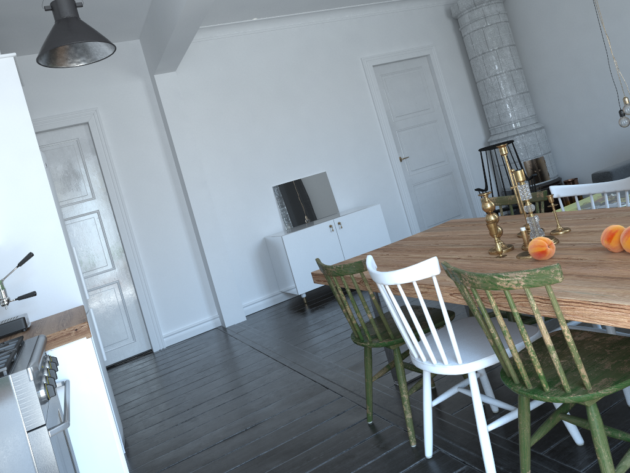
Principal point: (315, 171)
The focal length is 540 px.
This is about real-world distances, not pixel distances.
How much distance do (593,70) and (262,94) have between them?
3880 millimetres

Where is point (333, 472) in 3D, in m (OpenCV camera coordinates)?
(0.08, 1.26, 2.28)

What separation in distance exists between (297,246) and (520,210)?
3.37 m

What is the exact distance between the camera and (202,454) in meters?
2.80

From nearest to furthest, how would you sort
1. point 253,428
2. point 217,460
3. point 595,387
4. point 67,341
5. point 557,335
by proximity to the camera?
point 595,387 → point 557,335 → point 67,341 → point 217,460 → point 253,428

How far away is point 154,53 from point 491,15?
13.9 ft

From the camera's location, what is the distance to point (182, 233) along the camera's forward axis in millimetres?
5589

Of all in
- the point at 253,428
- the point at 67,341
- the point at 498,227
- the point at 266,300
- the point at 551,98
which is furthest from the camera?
the point at 551,98

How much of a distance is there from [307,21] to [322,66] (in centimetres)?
56

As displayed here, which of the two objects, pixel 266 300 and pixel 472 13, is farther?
pixel 472 13

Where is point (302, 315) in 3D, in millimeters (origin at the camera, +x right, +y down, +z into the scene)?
(-119, 1345, 5094)

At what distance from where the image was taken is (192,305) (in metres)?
5.54

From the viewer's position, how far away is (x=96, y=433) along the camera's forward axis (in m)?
2.34

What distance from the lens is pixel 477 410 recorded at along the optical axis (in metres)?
1.89

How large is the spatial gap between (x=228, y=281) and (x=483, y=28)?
14.6 feet

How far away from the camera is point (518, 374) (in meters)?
1.69

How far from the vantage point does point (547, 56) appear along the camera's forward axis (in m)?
6.85

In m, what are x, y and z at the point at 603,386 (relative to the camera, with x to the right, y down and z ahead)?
(0.79, 0.59, 1.48)

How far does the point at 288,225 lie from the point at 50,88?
2.77 metres

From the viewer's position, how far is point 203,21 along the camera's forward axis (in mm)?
5695

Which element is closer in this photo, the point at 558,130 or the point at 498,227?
the point at 498,227

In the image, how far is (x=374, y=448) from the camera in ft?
7.79

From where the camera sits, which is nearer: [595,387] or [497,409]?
[595,387]
